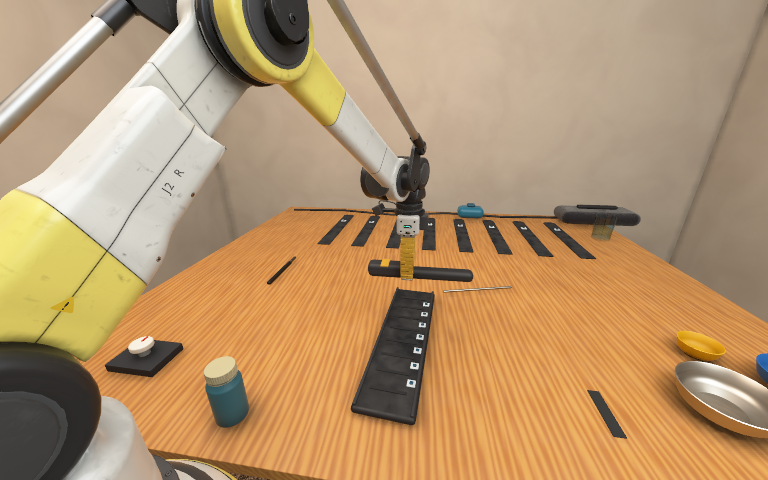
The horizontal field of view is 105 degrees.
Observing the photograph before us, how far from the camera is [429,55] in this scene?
1.916m

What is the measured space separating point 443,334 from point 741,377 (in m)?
0.645

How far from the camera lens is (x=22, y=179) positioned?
1.264m

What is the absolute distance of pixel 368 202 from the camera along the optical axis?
2.340m

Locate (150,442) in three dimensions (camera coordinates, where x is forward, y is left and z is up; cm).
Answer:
(57.9, 45.4, -39.3)

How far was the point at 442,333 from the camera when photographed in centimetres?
87.0

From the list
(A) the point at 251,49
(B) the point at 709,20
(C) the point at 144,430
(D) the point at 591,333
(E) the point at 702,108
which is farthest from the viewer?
(E) the point at 702,108

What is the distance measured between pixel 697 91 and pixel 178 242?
3425 millimetres

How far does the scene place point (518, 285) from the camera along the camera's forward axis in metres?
1.120

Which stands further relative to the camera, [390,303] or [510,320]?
[390,303]

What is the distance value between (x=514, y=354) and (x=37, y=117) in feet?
6.897

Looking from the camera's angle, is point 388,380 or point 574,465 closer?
point 574,465

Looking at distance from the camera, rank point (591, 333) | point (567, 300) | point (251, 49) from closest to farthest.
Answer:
point (251, 49)
point (591, 333)
point (567, 300)

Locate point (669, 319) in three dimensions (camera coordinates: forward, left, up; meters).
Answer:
(0.923, -0.884, -0.246)

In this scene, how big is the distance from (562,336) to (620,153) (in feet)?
5.673

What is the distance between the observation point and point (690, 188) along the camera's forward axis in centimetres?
196.3

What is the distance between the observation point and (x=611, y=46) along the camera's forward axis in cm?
175.8

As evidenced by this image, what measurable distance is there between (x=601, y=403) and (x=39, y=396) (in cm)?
86.5

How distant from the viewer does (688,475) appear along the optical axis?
51.8 centimetres

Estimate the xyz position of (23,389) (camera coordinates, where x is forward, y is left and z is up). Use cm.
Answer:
(17.1, 20.7, -8.6)

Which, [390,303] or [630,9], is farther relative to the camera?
[630,9]

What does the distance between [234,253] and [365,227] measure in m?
0.692

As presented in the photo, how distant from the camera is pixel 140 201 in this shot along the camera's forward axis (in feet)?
0.729
